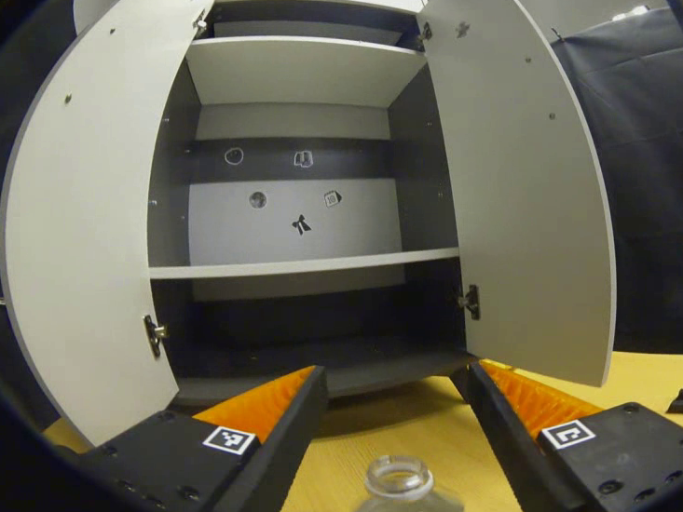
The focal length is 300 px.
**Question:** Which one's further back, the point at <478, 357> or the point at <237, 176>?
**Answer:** the point at <237, 176>

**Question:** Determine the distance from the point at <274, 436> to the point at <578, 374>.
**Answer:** 34.3 cm

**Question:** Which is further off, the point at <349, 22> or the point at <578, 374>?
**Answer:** the point at <349, 22>

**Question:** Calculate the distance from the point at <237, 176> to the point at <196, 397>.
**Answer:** 52.3 cm

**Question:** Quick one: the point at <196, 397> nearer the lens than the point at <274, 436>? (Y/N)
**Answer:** N

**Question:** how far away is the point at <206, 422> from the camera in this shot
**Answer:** 8.8 cm

